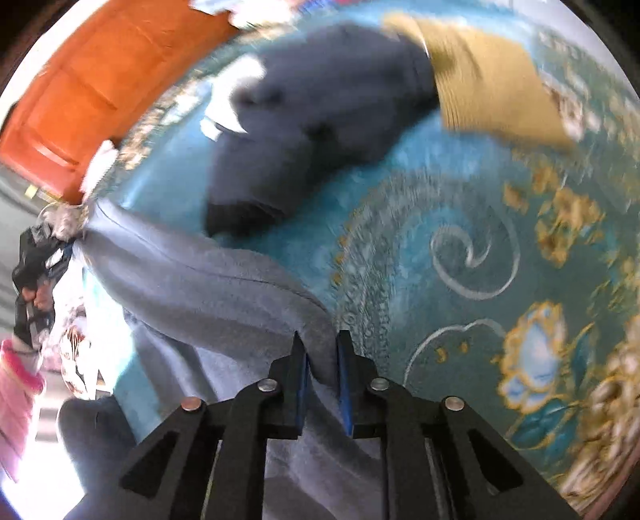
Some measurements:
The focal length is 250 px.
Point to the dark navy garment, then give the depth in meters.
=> column 320, row 108, 0.18 m
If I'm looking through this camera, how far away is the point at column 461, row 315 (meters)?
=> 0.15 m
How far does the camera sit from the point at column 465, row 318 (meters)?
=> 0.15 m
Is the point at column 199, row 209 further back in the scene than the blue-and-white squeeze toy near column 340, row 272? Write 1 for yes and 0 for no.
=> not in the image
